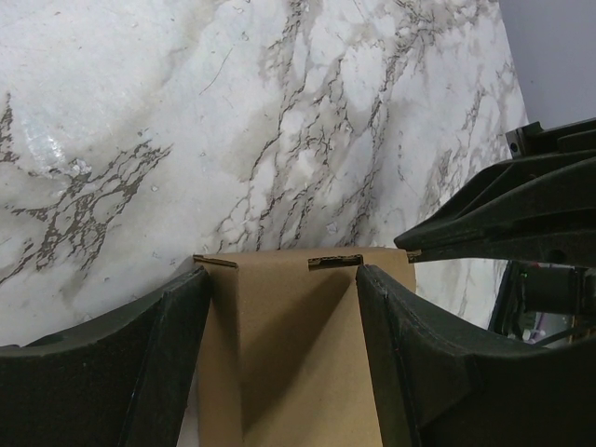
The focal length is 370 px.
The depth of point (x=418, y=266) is 0.32 meters.
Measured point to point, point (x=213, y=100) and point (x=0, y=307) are 0.12 meters apart.
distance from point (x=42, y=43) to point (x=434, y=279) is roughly 0.32 meters
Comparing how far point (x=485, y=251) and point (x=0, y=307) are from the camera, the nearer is point (x=0, y=307).
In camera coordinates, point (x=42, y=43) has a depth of 0.13 meters.
